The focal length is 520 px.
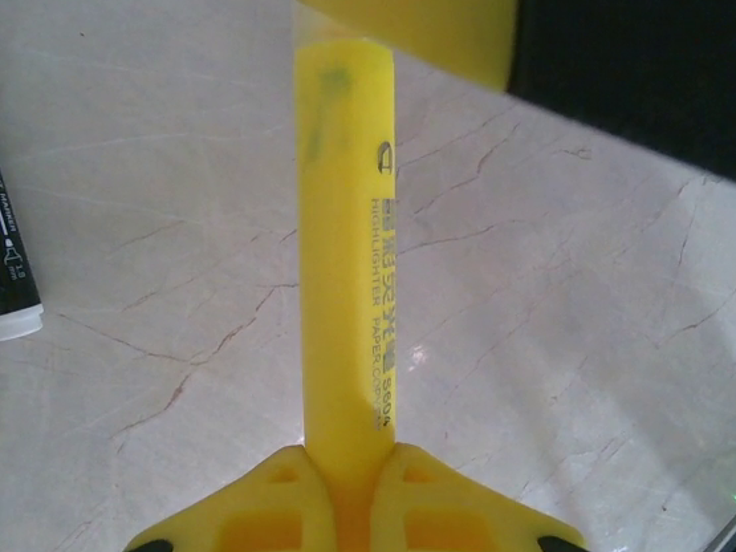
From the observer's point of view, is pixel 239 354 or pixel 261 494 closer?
pixel 261 494

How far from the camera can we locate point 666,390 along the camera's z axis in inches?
10.19

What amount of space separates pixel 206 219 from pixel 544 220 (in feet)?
0.447

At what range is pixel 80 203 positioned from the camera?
147mm

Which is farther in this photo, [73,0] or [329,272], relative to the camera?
[73,0]

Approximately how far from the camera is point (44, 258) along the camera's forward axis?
0.144 metres

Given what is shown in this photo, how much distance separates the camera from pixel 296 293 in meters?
0.176

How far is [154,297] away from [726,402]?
28.9cm

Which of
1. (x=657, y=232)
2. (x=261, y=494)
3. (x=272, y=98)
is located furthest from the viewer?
(x=657, y=232)

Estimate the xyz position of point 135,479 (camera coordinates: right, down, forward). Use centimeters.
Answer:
(-7.3, 6.4, 15.8)

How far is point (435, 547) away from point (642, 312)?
21.3 cm

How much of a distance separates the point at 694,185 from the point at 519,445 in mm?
152

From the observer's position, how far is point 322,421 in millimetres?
81

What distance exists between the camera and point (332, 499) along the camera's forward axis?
0.234 feet

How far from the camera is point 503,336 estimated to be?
214 millimetres

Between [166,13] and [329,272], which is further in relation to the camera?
[166,13]

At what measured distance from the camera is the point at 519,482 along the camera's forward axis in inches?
8.81

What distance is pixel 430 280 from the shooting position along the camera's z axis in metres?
0.198

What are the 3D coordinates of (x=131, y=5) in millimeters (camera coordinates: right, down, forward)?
(-69, -79, 149)

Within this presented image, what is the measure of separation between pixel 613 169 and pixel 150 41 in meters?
0.192

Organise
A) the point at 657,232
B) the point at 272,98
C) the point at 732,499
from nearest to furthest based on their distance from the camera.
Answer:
the point at 272,98 < the point at 657,232 < the point at 732,499

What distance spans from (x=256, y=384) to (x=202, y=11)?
119mm

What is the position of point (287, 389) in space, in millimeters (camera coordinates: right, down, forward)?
(-28, 39, 177)
